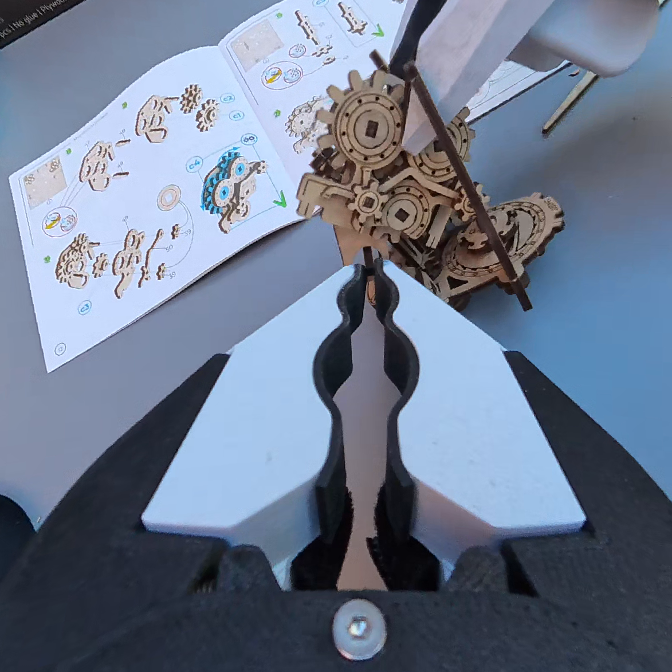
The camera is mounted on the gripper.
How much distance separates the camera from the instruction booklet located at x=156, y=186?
25.1 cm

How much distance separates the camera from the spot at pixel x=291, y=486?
7.2 cm

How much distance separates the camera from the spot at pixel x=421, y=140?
12.4 cm

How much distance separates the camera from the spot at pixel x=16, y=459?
23.6 cm

